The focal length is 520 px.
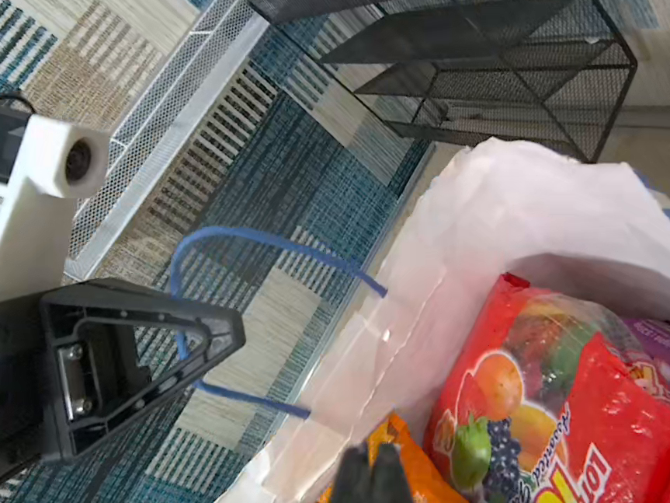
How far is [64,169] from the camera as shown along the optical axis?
245mm

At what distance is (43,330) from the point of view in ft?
0.757

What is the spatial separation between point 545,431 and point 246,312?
602 millimetres

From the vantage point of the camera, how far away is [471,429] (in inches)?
12.34

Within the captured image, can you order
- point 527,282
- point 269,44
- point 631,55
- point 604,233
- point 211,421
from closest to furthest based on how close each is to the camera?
point 604,233 → point 527,282 → point 631,55 → point 269,44 → point 211,421

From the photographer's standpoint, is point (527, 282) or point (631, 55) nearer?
point (527, 282)

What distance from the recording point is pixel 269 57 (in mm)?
755

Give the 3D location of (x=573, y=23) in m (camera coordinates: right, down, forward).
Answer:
(0.248, -0.222, 0.507)

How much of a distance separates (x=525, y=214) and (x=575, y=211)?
1.28 inches

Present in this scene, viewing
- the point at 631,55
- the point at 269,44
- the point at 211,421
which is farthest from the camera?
the point at 211,421

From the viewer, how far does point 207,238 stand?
77.3 centimetres

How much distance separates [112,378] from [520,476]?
0.205 meters

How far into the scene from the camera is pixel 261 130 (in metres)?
0.775

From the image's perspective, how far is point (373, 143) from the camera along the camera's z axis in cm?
87.8

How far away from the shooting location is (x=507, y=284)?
317mm

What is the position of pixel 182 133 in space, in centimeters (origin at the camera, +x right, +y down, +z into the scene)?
(-17.9, -13.3, 61.9)

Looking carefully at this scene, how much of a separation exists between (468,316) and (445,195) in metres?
0.083

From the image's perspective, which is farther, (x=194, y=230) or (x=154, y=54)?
(x=194, y=230)

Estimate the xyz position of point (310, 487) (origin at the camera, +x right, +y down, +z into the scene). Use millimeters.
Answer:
(-14, 135, 351)

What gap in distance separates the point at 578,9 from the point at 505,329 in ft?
1.153

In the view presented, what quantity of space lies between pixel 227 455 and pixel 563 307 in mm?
703

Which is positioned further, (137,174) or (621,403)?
(137,174)

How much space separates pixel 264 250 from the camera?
0.820 meters
